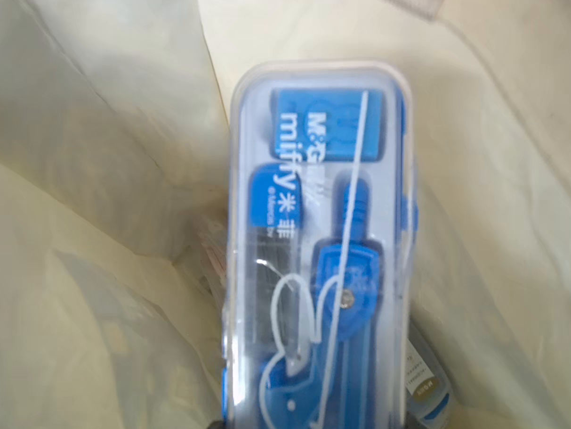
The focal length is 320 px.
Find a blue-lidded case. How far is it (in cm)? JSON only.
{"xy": [324, 178], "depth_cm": 7.9}
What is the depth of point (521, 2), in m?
0.097
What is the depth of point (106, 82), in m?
0.174
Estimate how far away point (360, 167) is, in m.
0.079
